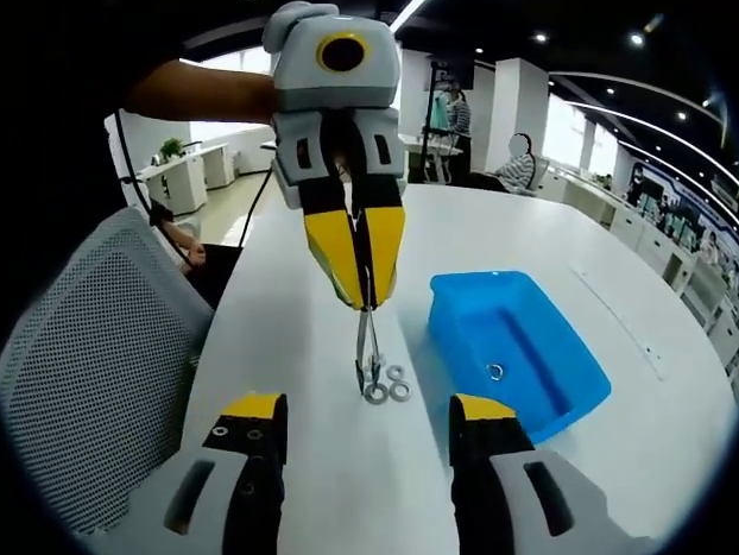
**Question:** Not the pixel distance, the real one: how far is pixel column 328, row 254 from pixel column 378, row 168 in inches?
**Answer:** 2 inches

**Question:** Which sits in front relative to the camera, pixel column 549, row 171 or pixel column 378, row 168?
**Answer:** pixel column 378, row 168

**Question:** Is pixel column 285, row 259 set back farther from the camera than pixel column 238, row 187? Yes or no?
**Answer:** no

**Question:** How much distance separates the camera from pixel column 431, row 458 in inches?
**Answer:** 6 inches

**Question:** Which one is more in the foreground, pixel column 328, row 254 or pixel column 435, row 158?
**Answer:** pixel column 328, row 254

**Question:** What's the as-the-crow-flies distance from pixel column 549, row 171 to pixel column 435, row 158 in inches?
**Answer:** 64 inches

